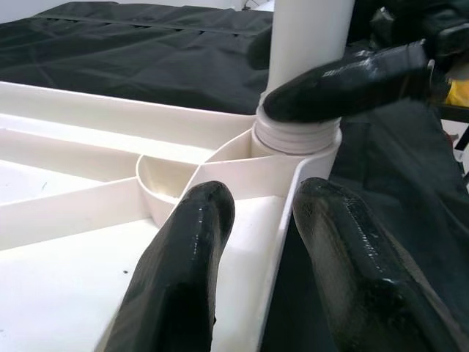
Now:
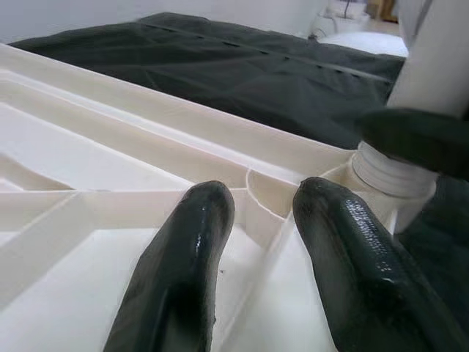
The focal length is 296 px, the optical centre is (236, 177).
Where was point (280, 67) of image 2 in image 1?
[193, 42]
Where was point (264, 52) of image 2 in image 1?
[177, 29]
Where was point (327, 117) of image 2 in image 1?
[240, 85]
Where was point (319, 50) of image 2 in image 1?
[235, 18]
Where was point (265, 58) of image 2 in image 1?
[177, 34]
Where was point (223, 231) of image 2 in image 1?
on the gripper
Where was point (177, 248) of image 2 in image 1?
on the gripper
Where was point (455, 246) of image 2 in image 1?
[365, 194]
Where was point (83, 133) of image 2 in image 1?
out of view
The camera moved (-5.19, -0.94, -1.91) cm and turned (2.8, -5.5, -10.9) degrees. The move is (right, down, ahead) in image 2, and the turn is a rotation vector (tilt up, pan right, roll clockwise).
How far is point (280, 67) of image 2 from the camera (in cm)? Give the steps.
Match in image 1: (193, 42)
Lens distortion: small
Without the rotation = (193, 42) rotated by (-2.8, 5.5, 10.9) degrees = (246, 57)
Disparity in x = 246 - 280 = -34 px
Pixels from centre = 246 - 236 = 10 px
Depth = (focal length * move right - pixels from centre * move ahead) / disparity = (296 * (-5.19) - 10 * (-1.91)) / (-34) = (-1536.24 - (-19.1)) / (-34) = -1517.14 / (-34) = 44.6 cm
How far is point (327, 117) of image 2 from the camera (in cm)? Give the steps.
Match in image 1: (240, 85)
Lens distortion: small
Without the rotation = (240, 85) rotated by (-2.8, 5.5, 10.9) degrees = (284, 105)
Disparity in x = 284 - 327 = -43 px
Pixels from centre = 284 - 236 = 48 px
Depth = (focal length * move right - pixels from centre * move ahead) / disparity = (296 * (-5.19) - 48 * (-1.91)) / (-43) = (-1536.24 - (-91.68)) / (-43) = -1444.56 / (-43) = 33.6 cm
